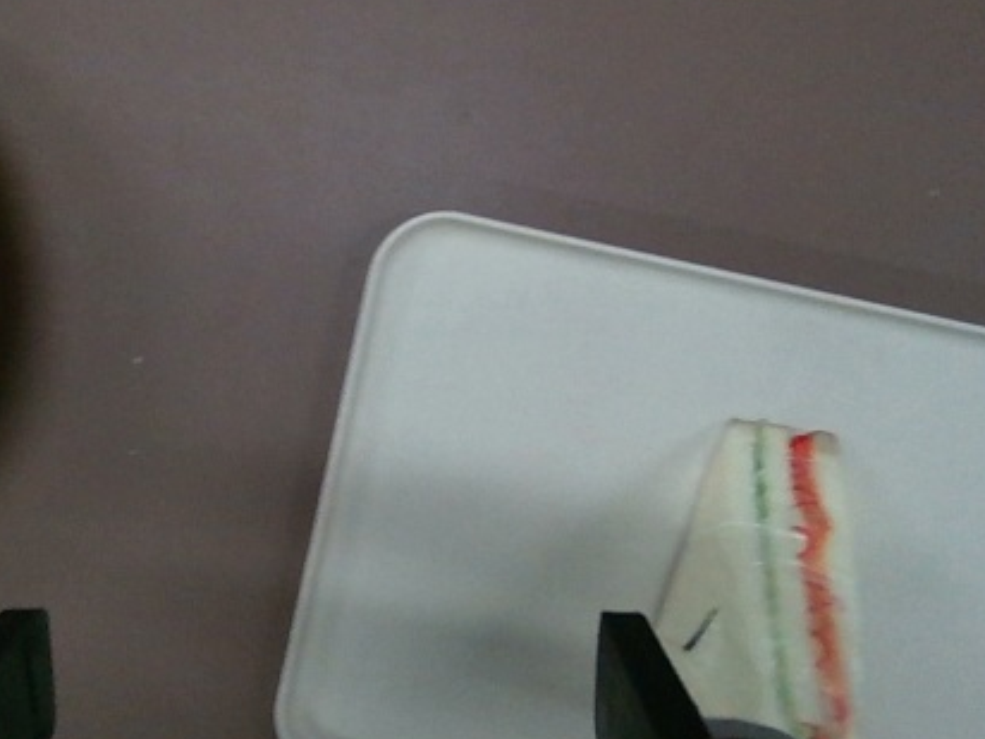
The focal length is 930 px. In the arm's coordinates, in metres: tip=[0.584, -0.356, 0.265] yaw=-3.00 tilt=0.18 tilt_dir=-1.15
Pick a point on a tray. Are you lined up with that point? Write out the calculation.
Tray: at (546, 383)
Where the gripper would land: (400, 444)
Gap right in the image ≈ 0.066 m
Gap up in the image ≈ 0.027 m
Image right, in the arm's axes = (cos(yaw), sin(yaw)) = (cos(-3.00), sin(-3.00)) = (-0.990, -0.141)
Image up, in the arm's axes = (-sin(yaw), cos(yaw)) = (0.141, -0.990)
Move = gap right × image right + gap up × image up = 0.066 × (-0.990, -0.141) + 0.027 × (0.141, -0.990) = (-0.062, -0.036) m
New position = tip + move = (0.584, -0.356) + (-0.062, -0.036) = (0.522, -0.392) m
Distance to move = √((-0.062)² + (-0.036)²) = 0.072 m
Lined up (within 0.02 m)? 0.072 ≥ 0.02, so no
